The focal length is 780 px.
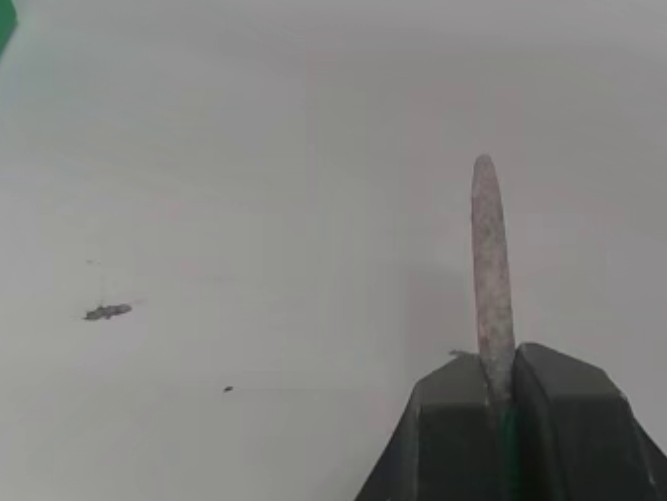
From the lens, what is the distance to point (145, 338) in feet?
0.444

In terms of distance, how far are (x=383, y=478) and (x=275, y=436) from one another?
5.4 cm

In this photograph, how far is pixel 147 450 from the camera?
123mm

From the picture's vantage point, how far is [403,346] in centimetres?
13.2

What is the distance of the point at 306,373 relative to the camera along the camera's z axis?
0.130 m

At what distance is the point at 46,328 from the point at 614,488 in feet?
0.339

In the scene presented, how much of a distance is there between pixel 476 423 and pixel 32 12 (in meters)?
0.158

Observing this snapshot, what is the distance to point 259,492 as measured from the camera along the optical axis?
11.8 centimetres

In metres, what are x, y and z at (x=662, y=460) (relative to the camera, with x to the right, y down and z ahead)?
(0.030, 0.019, 0.067)

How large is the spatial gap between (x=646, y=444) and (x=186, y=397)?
0.080m

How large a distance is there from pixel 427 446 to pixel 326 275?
73 mm

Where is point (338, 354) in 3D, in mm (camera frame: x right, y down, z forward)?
(1, 18, 132)

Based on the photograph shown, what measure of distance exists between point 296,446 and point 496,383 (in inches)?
1.75

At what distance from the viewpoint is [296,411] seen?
4.96 inches

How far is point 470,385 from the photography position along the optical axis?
8.2 cm

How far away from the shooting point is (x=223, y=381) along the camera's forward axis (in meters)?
0.130

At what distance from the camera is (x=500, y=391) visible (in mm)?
88

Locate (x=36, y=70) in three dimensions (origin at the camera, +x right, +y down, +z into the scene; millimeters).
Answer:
(-63, -38, 177)
